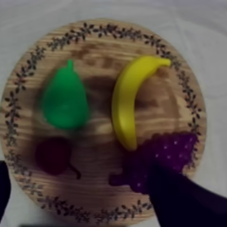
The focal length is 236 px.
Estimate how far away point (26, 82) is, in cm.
32.3
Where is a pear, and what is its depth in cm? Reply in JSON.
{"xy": [65, 99], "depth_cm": 27.8}
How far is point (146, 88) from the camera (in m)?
0.339
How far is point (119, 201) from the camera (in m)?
0.308
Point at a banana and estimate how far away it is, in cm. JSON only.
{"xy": [130, 99], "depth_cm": 29.9}
